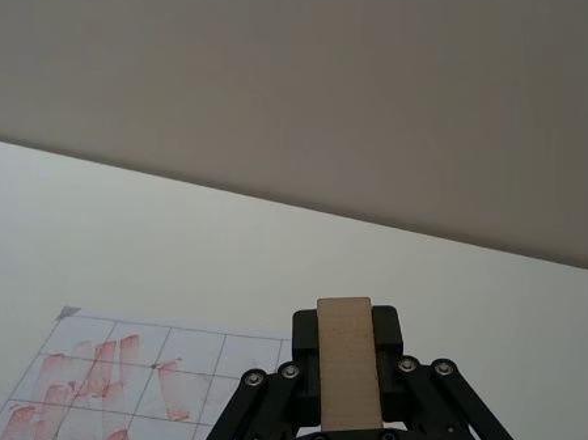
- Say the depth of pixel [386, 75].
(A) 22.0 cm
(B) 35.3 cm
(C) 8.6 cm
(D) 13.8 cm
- B
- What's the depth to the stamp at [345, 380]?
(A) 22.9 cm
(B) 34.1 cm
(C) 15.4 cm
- C
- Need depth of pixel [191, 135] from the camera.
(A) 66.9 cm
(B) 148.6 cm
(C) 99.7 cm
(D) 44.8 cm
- D
